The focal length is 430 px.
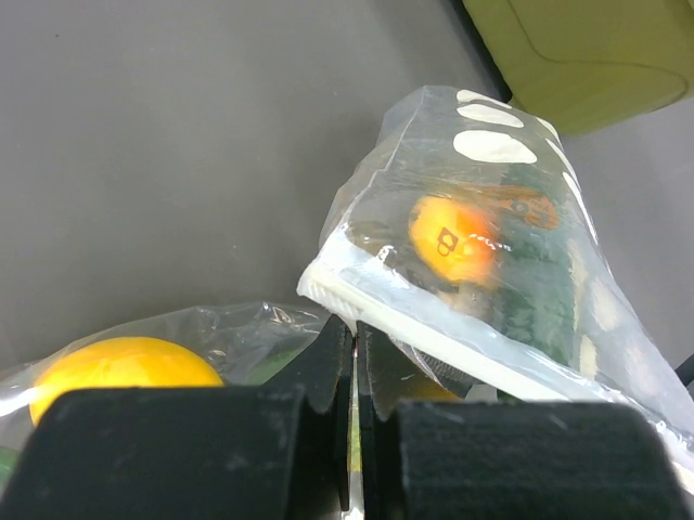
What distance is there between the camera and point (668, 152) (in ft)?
1.53

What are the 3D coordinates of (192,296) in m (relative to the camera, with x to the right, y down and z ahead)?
(-0.096, 0.021, 0.254)

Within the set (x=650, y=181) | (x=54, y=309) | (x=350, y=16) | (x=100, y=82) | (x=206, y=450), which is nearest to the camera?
(x=206, y=450)

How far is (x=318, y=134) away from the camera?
0.30 m

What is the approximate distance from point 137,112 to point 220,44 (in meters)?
0.07

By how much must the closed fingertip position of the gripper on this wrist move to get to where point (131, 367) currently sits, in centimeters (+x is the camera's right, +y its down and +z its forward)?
(-9.9, 2.8, 3.7)

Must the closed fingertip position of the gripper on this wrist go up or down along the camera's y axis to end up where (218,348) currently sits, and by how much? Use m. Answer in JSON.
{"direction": "down", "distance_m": 0.031}

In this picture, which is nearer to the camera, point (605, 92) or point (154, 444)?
point (154, 444)

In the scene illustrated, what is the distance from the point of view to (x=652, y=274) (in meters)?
0.43

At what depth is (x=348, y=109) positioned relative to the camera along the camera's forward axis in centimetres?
31.3

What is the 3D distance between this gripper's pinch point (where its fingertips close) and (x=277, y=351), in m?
0.11

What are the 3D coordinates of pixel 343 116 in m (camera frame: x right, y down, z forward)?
(-0.007, -0.106, 0.310)

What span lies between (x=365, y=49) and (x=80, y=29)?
0.19 metres

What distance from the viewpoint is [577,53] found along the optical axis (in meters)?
0.29

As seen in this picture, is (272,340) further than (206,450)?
Yes

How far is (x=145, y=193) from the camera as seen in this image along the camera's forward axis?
251 millimetres

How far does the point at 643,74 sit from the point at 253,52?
25.8 cm

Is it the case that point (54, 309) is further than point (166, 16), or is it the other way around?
point (166, 16)

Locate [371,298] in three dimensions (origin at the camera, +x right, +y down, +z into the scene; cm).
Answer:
(0.6, 1.1, 12.4)

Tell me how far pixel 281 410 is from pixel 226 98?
0.28 metres

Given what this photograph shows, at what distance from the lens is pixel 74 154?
23.9cm

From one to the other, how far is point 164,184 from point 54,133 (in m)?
0.06

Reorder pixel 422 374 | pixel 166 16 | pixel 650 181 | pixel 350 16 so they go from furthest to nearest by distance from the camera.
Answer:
pixel 650 181, pixel 350 16, pixel 166 16, pixel 422 374

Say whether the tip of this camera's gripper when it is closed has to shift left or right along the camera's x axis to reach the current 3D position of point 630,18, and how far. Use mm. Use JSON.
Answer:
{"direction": "right", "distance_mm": 166}

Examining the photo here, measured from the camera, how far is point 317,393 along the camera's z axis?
76 mm

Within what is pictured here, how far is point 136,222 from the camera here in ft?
0.81

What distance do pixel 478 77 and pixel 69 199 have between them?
325mm
